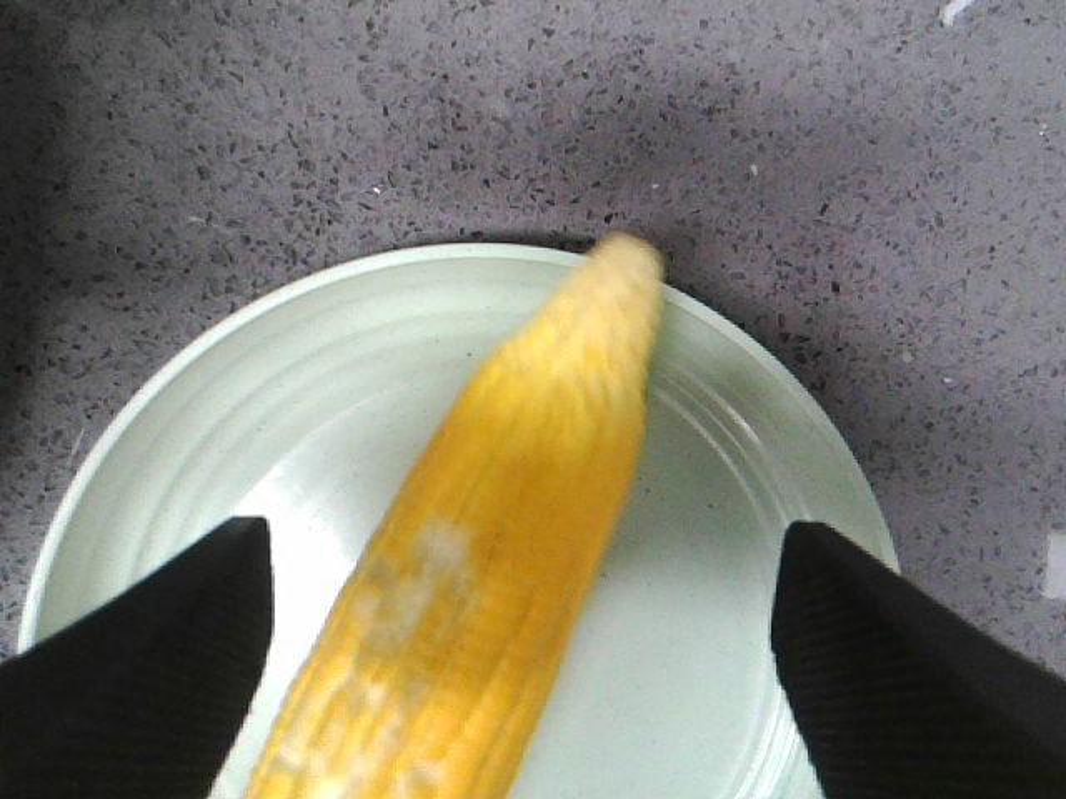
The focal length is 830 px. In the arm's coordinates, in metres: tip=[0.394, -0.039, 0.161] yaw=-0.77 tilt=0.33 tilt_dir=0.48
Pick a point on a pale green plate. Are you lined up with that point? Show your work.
Pale green plate: at (293, 415)
Going straight down, the gripper lands at: (503, 508)
Offset right in the image ≈ -0.047 m
Offset up in the image ≈ 0.016 m
Image right, in the arm's axes = (cos(yaw), sin(yaw)) = (cos(-0.77), sin(-0.77)) = (0.718, -0.696)
Image up, in the arm's axes = (-sin(yaw), cos(yaw)) = (0.696, 0.718)
Move = offset right · image right + offset up · image up = -0.047 · (0.718, -0.696) + 0.016 · (0.696, 0.718) = (-0.023, 0.044) m
Target = tip + move = (0.394, -0.039) + (-0.023, 0.044) = (0.371, 0.005) m
Distance to move = √((-0.023)² + 0.044²) = 0.050 m
Lined up (within 0.02 m)? 0.050 ≥ 0.02, so no
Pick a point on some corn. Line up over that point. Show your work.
Corn: at (417, 698)
Going straight down, the gripper lands at: (503, 508)
Offset right in the image ≈ -0.017 m
Offset up in the image ≈ -0.039 m
Image right, in the arm's axes = (cos(yaw), sin(yaw)) = (cos(-0.77), sin(-0.77)) = (0.718, -0.696)
Image up, in the arm's axes = (-sin(yaw), cos(yaw)) = (0.696, 0.718)
Move = offset right · image right + offset up · image up = -0.017 · (0.718, -0.696) + (-0.039) · (0.696, 0.718) = (-0.039, -0.016) m
Target = tip + move = (0.394, -0.039) + (-0.039, -0.016) = (0.355, -0.055) m
Distance to move = √((-0.039)² + (-0.016)²) = 0.042 m
Lined up before moving (within 0.02 m)? 0.042 ≥ 0.02, so no
